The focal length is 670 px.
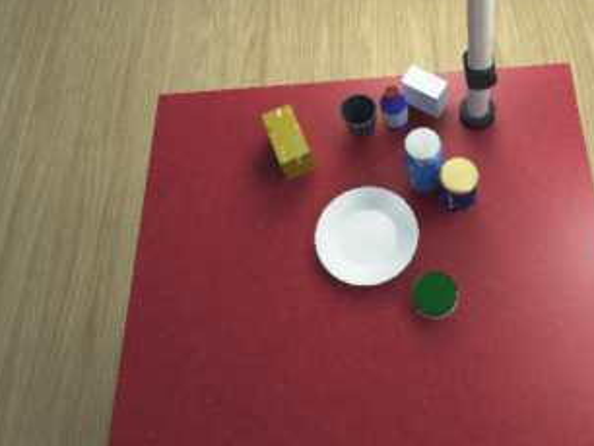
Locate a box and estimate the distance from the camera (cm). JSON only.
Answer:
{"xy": [426, 92], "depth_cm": 134.9}

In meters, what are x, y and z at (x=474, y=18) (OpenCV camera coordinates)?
(0.293, -0.338, 1.052)

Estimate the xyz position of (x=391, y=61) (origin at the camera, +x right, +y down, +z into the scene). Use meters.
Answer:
(0.330, -0.569, 2.294)

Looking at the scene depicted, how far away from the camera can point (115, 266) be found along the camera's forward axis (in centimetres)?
223.1

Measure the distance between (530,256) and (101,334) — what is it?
1380 mm

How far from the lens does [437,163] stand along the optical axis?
4.107 feet

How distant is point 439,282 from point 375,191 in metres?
0.233

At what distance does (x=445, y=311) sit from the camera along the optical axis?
1.233m

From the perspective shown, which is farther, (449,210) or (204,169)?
(204,169)

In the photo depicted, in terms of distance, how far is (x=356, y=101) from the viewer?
4.606 feet

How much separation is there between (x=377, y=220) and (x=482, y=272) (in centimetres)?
23.3

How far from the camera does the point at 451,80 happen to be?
4.719 feet

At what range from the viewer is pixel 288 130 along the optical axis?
1388 millimetres

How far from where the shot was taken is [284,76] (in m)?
2.361

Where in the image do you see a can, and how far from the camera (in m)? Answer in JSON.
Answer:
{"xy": [459, 185], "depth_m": 1.232}

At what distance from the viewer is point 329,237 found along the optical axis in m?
1.358

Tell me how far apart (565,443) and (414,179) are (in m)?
0.540

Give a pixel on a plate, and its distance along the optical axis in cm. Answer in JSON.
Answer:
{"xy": [365, 235], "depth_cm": 135.0}
